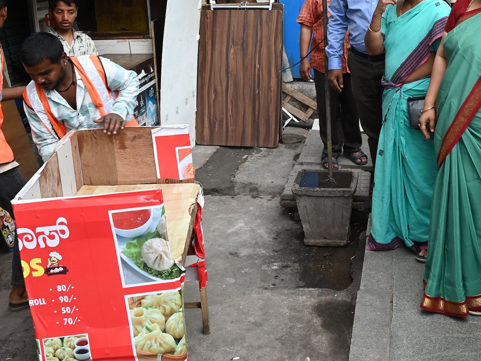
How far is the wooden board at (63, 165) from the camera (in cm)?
303.9
